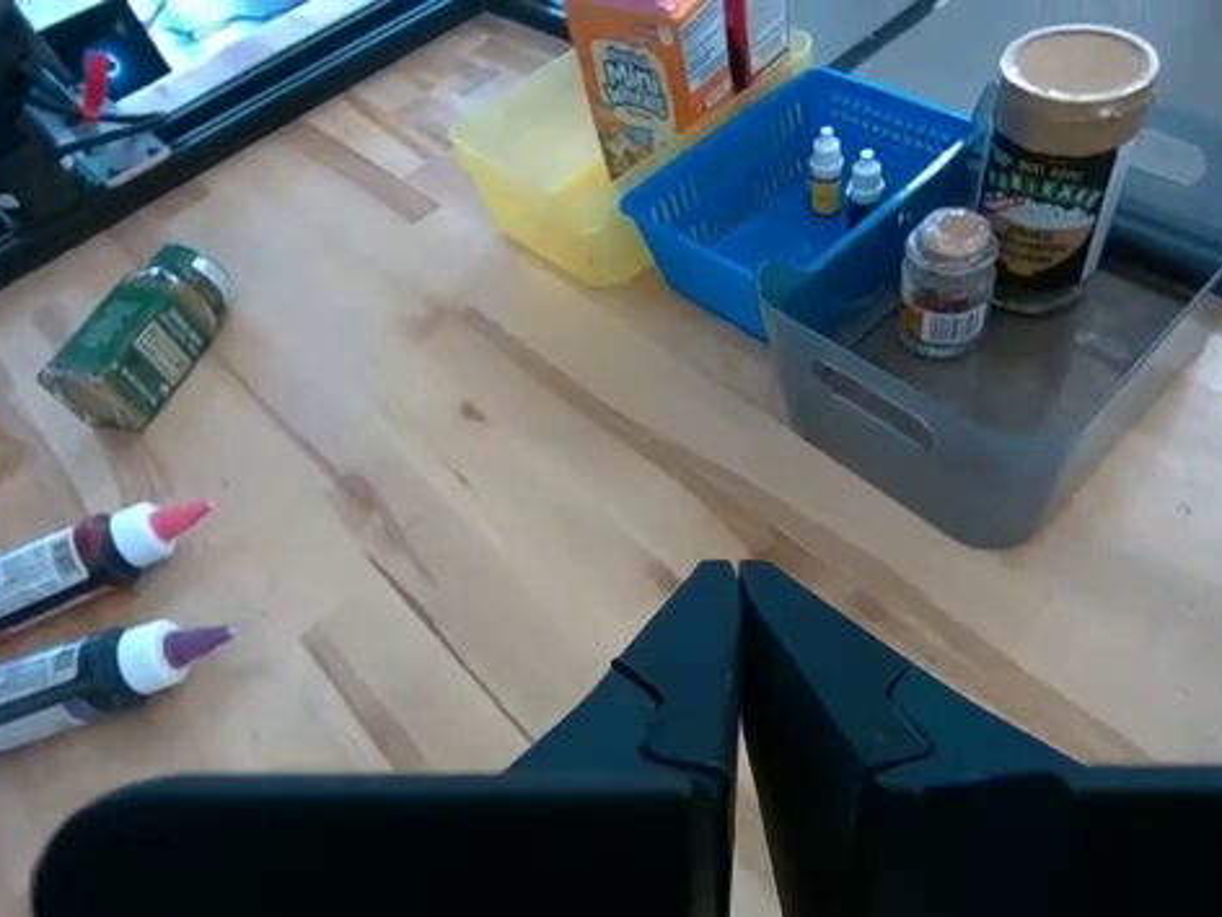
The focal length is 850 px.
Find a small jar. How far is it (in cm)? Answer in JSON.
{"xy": [948, 268], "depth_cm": 35.8}
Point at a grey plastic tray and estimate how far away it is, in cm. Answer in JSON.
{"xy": [977, 431], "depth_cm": 27.7}
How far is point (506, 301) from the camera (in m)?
0.48
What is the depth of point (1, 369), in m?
0.52
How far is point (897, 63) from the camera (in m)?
2.12
